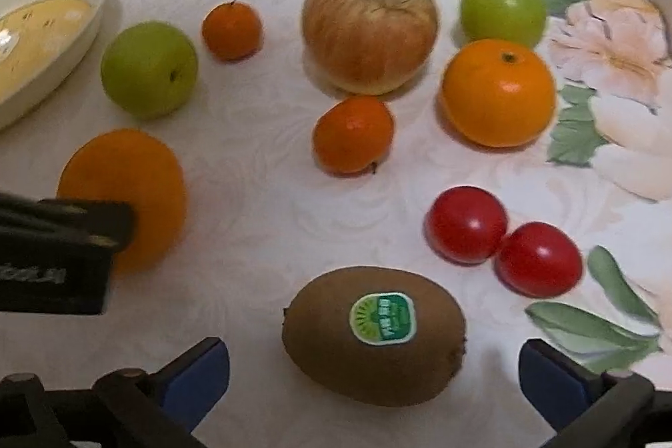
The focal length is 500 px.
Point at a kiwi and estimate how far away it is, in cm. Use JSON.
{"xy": [381, 336], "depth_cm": 15.6}
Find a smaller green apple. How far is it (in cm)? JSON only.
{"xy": [151, 62], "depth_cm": 22.4}
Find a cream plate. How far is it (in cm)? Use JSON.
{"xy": [15, 44], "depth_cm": 29.9}
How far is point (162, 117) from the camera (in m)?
0.256
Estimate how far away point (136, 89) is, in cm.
22.7
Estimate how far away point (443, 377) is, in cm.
16.1
